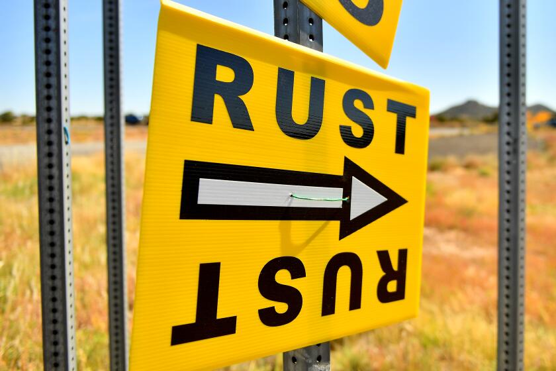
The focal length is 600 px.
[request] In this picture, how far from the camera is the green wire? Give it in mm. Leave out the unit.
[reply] 1017
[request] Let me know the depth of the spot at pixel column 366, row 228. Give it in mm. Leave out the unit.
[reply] 1103
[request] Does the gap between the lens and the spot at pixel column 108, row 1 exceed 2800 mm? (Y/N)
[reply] N
